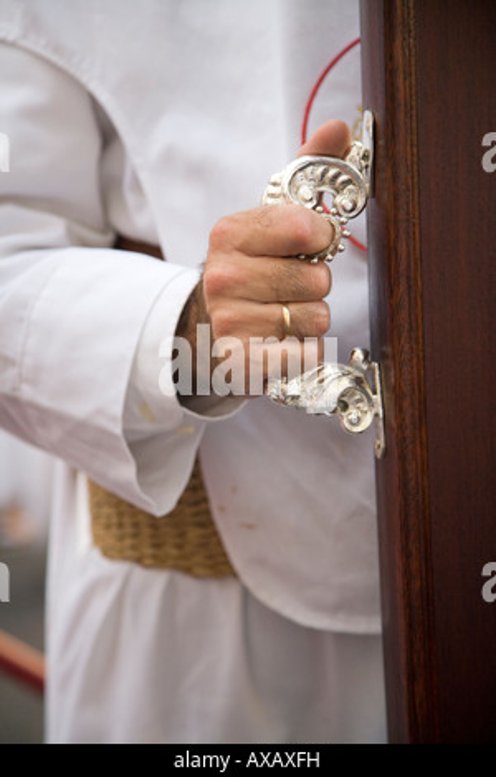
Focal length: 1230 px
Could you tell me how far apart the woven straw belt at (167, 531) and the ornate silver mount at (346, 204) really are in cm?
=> Straight-line distance, the woven straw belt at (167, 531) to the ornate silver mount at (346, 204): 26.3 cm.
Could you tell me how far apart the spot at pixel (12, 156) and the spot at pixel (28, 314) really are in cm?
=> Straight-line distance, the spot at pixel (12, 156) to the spot at pixel (28, 314): 9.0 cm.
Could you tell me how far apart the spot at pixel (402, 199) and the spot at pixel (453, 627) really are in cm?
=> Straight-line distance, the spot at pixel (402, 199) to the spot at pixel (453, 627): 17.2 cm.
